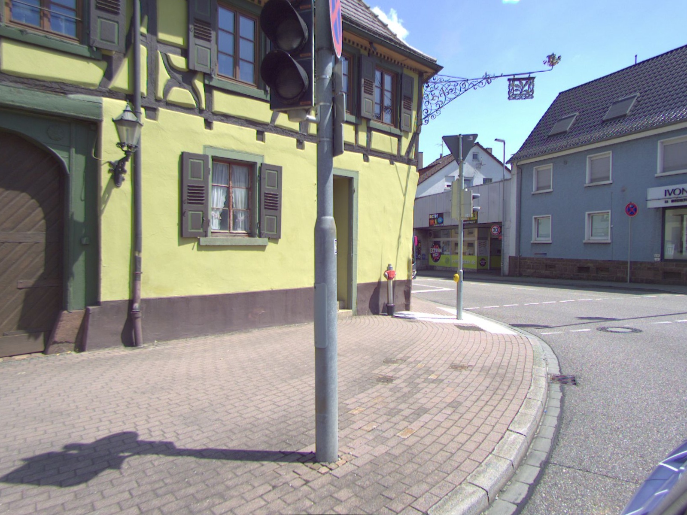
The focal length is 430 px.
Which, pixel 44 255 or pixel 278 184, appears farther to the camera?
pixel 278 184

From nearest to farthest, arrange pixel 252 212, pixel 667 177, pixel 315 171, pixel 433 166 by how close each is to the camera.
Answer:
pixel 252 212 < pixel 315 171 < pixel 667 177 < pixel 433 166

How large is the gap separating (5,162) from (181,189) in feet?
7.71

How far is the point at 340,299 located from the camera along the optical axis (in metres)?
9.99

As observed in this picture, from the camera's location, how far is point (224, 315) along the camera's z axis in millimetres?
7611

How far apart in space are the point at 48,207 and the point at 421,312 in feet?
26.3

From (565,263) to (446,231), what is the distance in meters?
15.8

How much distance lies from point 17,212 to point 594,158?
2328 cm

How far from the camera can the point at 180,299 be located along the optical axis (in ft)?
23.1

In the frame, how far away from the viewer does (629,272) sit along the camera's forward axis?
19668mm

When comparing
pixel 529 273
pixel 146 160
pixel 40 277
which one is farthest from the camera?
pixel 529 273

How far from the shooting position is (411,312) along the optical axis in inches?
421

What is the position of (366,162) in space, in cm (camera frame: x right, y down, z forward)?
(55, -217, 1007)

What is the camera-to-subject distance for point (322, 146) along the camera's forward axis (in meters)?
2.91

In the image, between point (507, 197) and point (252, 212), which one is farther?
point (507, 197)

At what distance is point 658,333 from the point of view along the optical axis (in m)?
8.23

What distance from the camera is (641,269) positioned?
62.8 feet

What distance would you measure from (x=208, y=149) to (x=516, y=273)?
881 inches

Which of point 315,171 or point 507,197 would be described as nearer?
point 315,171

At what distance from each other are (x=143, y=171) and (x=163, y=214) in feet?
2.31

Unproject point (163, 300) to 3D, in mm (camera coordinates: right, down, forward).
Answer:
(-2929, 665, 6837)

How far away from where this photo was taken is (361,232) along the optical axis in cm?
1004

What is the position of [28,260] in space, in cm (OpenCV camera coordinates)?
(-450, 4, 596)
